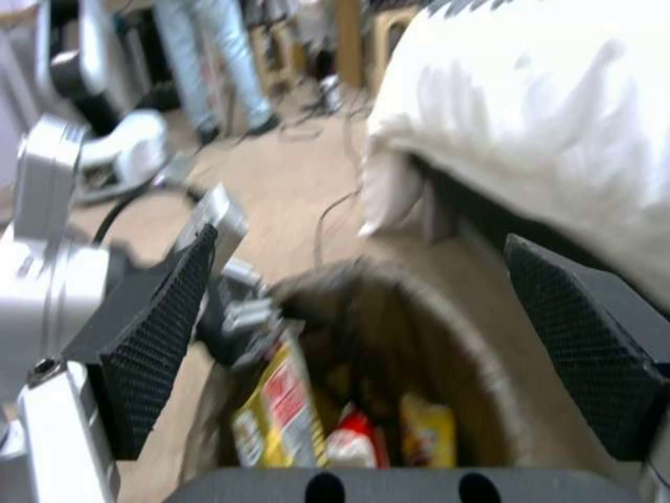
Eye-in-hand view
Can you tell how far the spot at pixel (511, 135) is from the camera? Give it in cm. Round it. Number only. 50
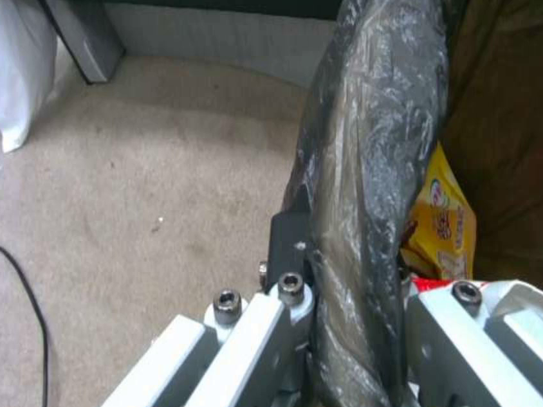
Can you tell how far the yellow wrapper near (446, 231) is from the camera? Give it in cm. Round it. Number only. 25
